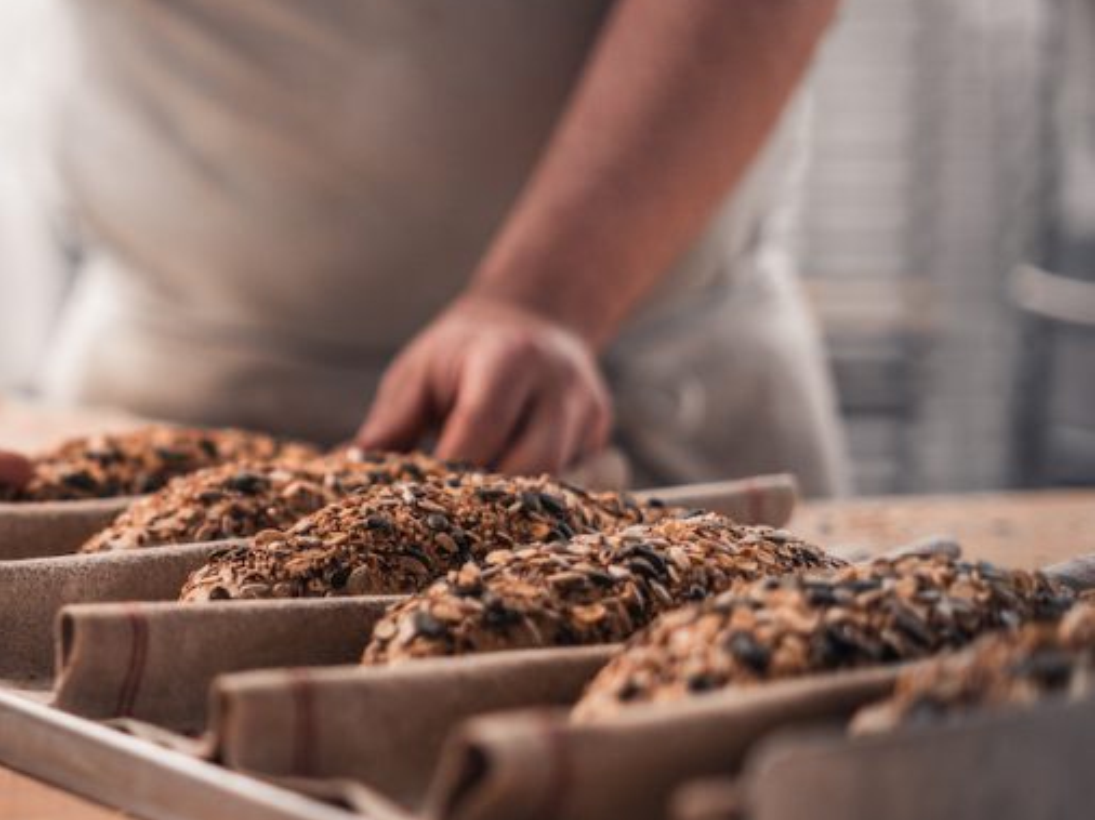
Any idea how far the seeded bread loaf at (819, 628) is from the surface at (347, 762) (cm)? Somewhere around 17.8 cm.
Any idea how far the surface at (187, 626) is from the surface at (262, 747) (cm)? Somewhere around 12.8 cm.
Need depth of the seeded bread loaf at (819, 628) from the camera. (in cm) Somewhere near 108.8 cm.
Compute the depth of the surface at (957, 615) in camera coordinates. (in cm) 112.1 cm from the camera.
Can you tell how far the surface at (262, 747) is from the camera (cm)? About 107.2 cm.
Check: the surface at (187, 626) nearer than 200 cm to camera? yes
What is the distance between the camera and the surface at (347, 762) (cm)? Roughly 107.9 cm from the viewpoint.
